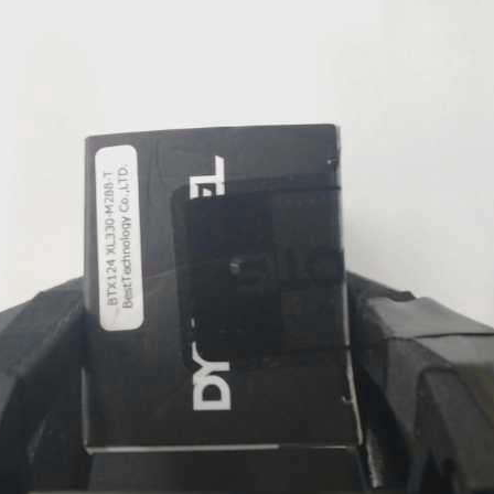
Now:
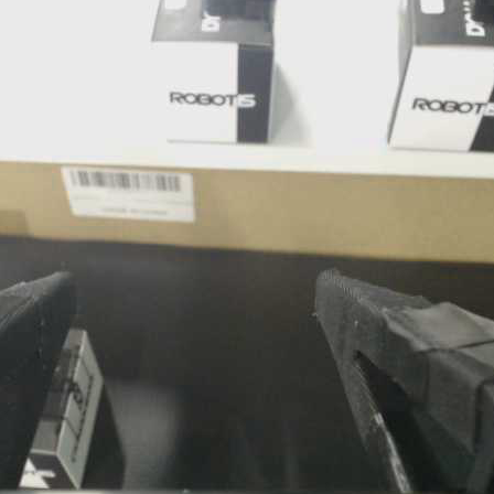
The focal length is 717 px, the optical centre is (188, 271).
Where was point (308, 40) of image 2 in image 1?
[375, 160]
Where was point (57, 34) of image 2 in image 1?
out of view
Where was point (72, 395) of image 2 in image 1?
out of view
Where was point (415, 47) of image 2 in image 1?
out of view
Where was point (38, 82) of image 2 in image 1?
out of view
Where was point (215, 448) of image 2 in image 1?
out of view
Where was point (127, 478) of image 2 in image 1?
out of view
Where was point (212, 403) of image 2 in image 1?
out of view
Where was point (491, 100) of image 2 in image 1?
out of view
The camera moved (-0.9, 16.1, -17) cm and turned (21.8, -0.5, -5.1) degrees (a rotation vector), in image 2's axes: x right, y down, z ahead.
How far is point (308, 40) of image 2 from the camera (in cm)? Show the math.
Same point in image 1: (375, 160)
Lens distortion: small
Without the rotation = (375, 160) rotated by (-21.8, 0.5, 5.1) degrees = (382, 454)
Disparity in y = 454 - 40 = 414 px
Pixels from centre = 454 - 271 = 183 px
Depth = (focal length * move down - pixels from centre * move ahead) / disparity = (717 * 16.1 - 183 * (-17)) / 414 = (11543.7 - (-3111)) / 414 = 14654.7 / 414 = 35.4 cm
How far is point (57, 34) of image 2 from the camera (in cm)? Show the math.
Same point in image 1: out of view, so can't triangulate
Depth by eye ~ 36.5 cm
